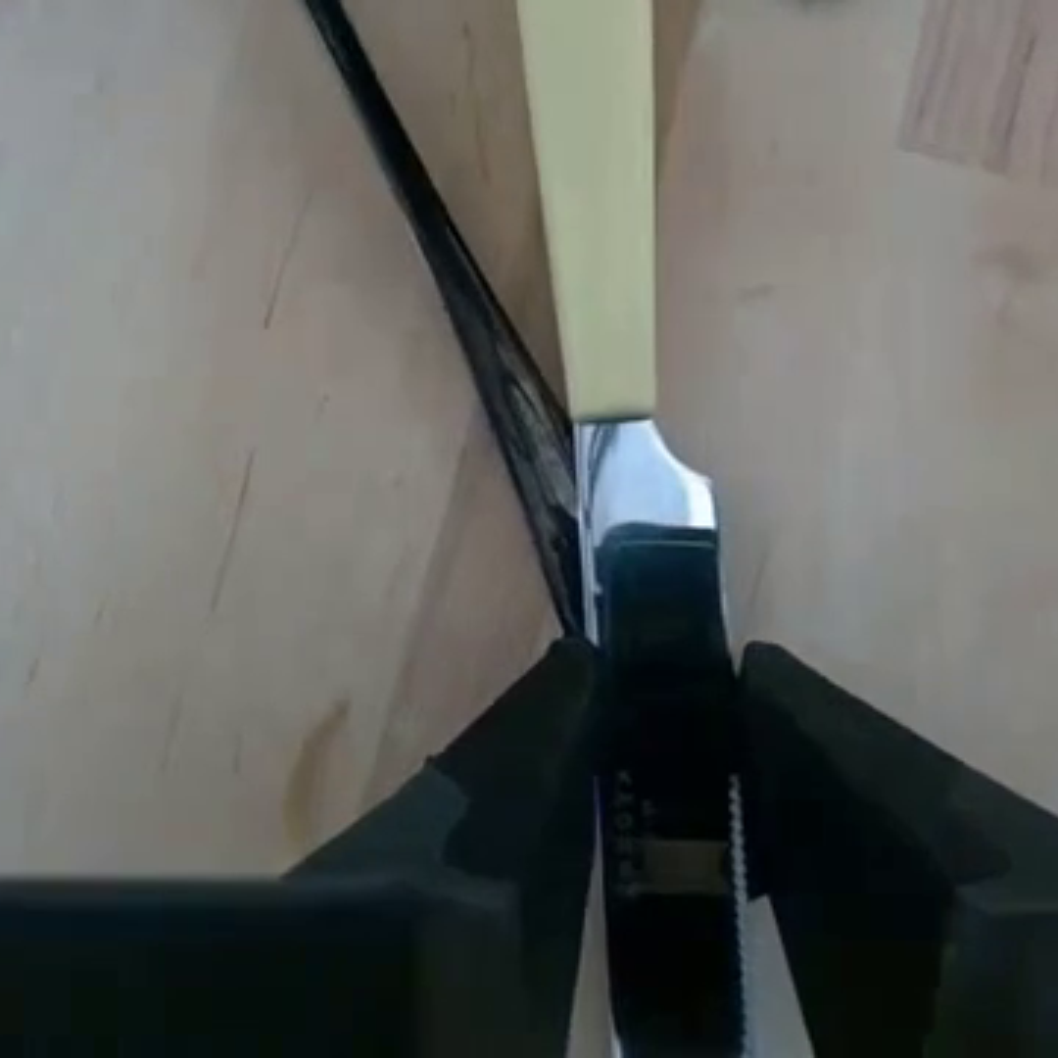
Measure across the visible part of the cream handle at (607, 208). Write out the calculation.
Physical size ~ 1.2 cm
Endpoints: (545, 210), (654, 207)
Apparent size = sqrt((654 - 545)**2 + (210 - 207)**2) = 109 px
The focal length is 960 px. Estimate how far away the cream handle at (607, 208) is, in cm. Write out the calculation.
Distance from the camera = focal length * physical size / apparent size = 960 * 1.2 / 109 = 10.6 cm
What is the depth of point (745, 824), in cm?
10.1
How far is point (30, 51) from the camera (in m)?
0.114
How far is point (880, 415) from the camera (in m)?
0.104
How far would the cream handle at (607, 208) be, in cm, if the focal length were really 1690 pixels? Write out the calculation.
Distance from the camera = focal length * physical size / apparent size = 1690 * 1.2 / 109 = 18.6 cm
